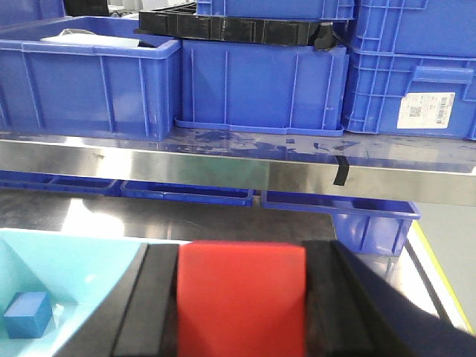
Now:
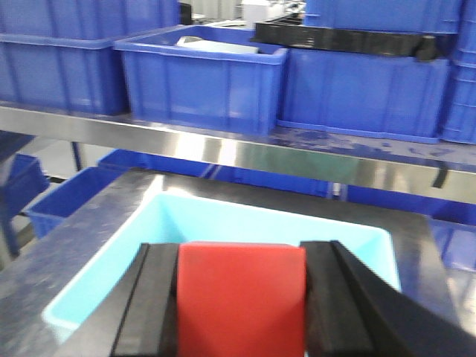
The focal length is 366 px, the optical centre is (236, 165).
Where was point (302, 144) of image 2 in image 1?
[197, 148]
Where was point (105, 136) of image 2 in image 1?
out of view
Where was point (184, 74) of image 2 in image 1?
[54, 74]
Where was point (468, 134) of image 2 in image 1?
[372, 124]
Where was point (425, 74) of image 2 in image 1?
[324, 64]
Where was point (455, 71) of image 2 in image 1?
[355, 59]
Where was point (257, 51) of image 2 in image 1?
[138, 44]
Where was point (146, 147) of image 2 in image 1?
[12, 165]
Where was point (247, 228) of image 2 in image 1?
[118, 262]
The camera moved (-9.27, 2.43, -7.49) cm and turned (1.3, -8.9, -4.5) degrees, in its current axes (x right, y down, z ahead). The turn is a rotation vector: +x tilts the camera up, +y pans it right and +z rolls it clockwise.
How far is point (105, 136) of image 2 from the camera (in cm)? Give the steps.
Same point in image 1: out of view, so can't triangulate
Depth ≈ 79.8 cm
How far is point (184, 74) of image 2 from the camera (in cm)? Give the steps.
Same point in image 1: (54, 74)
Lens distortion: small
Corrected for the turn = (54, 74) rotated by (-1.3, 8.9, 4.5) degrees = (128, 77)
Disparity in x = 128 - 184 = -56 px
Pixels from centre = 128 - 236 = -108 px
Depth = (focal length × move right - pixels from centre × move ahead) / disparity = (366 × (-9.27) - (-108) × (-7.49)) / (-56) = (-3392.82 - 808.92) / (-56) = -4201.74 / (-56) = 75.0 cm
